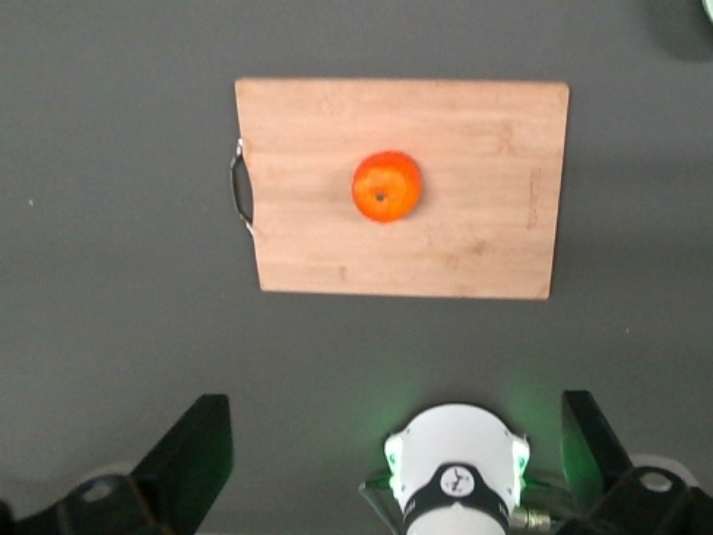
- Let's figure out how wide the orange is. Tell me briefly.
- About 6.7 centimeters.
